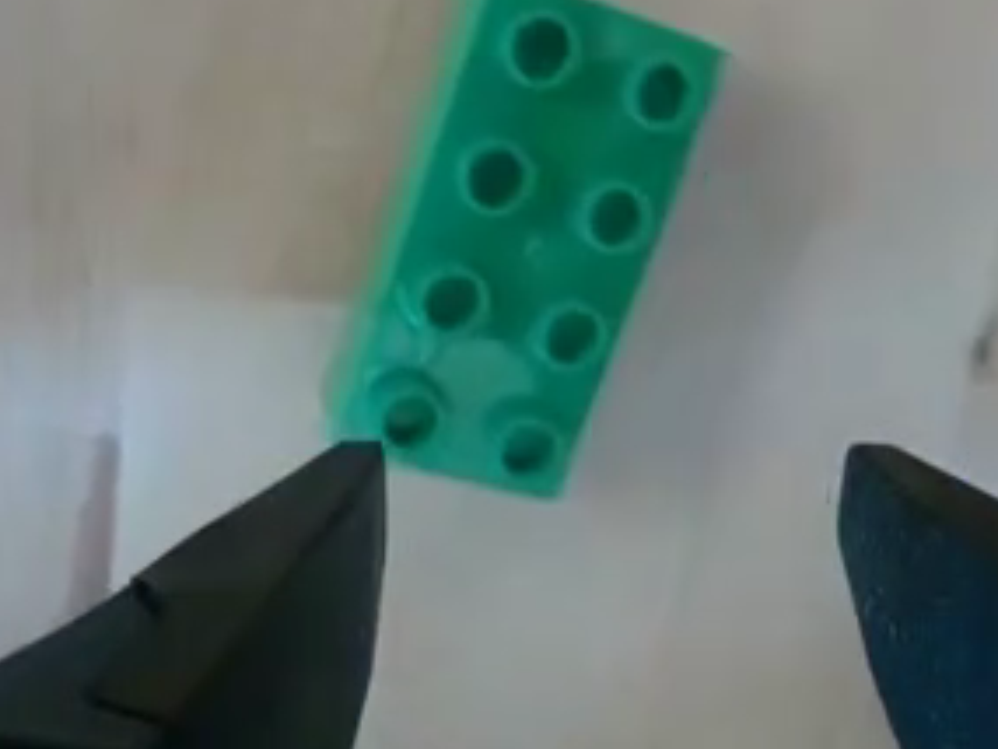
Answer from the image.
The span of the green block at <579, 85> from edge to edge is 0.032m.
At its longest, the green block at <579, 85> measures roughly 0.060m.
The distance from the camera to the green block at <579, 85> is 0.136m.
